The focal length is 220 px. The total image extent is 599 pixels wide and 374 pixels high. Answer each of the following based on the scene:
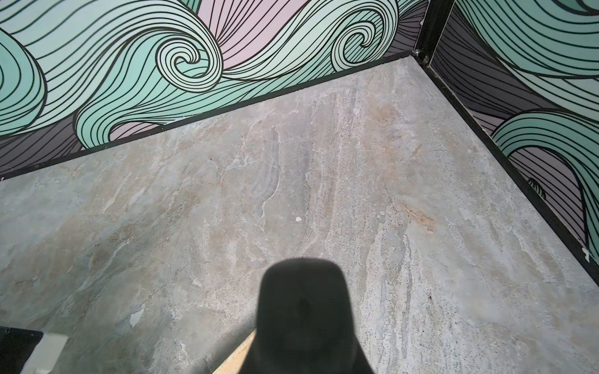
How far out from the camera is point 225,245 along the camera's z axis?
0.326m

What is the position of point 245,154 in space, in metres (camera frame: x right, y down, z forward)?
(-0.096, -0.055, 0.398)

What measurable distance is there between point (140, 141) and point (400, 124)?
1.618 feet

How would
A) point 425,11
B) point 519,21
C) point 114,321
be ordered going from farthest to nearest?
1. point 425,11
2. point 519,21
3. point 114,321

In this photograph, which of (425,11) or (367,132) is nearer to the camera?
(367,132)

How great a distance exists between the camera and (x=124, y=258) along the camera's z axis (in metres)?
0.334

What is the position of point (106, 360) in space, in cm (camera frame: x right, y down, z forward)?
(-23.7, 19.9, 27.6)

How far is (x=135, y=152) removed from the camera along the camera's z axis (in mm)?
427

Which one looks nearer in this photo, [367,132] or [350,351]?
[350,351]

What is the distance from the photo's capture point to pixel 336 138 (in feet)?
1.280

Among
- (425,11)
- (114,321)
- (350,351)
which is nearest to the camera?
(350,351)

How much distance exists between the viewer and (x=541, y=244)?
0.930 feet

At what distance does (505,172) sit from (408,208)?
16.3 centimetres

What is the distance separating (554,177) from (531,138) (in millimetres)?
67

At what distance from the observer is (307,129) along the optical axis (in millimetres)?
407

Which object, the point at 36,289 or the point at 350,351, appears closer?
the point at 350,351

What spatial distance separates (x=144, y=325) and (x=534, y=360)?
1.492ft

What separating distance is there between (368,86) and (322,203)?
0.827ft

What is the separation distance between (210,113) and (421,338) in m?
0.487

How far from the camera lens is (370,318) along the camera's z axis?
0.877ft

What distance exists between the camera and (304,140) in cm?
39.6

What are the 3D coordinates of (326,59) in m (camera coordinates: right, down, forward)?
(0.059, -0.256, 0.477)

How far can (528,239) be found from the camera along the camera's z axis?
0.288 metres
